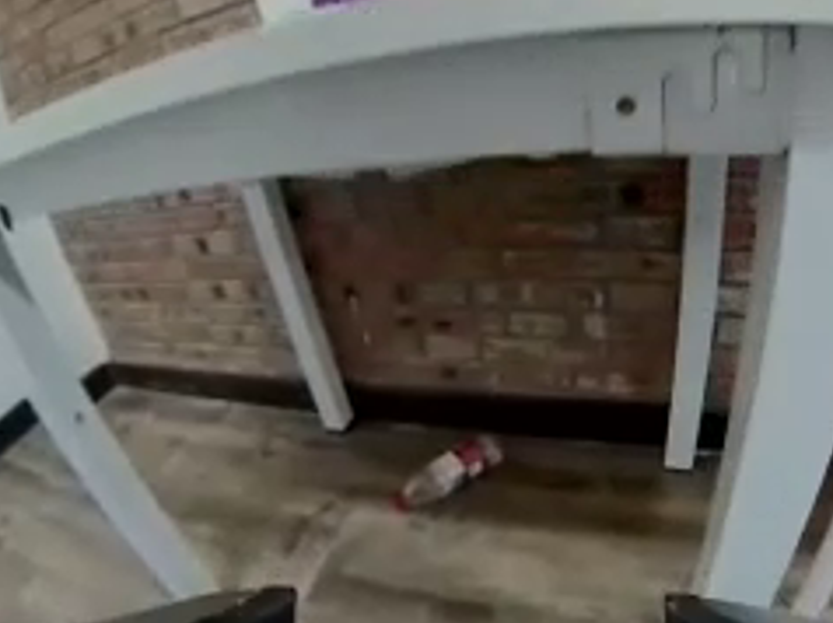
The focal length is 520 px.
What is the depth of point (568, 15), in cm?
16.3
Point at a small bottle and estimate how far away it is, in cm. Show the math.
Location: (449, 470)
Opposite edges: (399, 502), (495, 445)
Span in the image = √((495 - 399)² + (502 - 445)²) = 112 px
Physical span ≈ 20.8 cm
Distance = focal length · physical span / span in the image = 520 · 20.8 / 112 = 96.6 cm
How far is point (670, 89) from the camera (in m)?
0.185
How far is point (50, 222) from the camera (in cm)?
119.3
